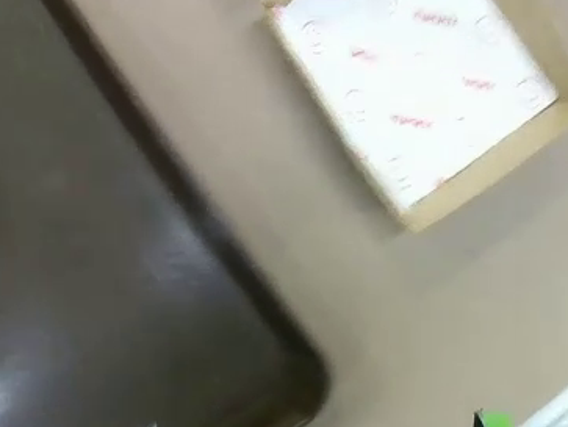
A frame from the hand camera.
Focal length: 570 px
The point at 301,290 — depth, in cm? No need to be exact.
31
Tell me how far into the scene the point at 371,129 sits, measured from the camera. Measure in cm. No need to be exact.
31
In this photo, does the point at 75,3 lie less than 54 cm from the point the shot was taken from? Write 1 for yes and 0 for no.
1
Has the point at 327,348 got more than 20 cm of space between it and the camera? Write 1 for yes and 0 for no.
1
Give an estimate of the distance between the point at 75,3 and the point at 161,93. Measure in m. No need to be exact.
0.08
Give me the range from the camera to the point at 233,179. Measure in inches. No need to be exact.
12
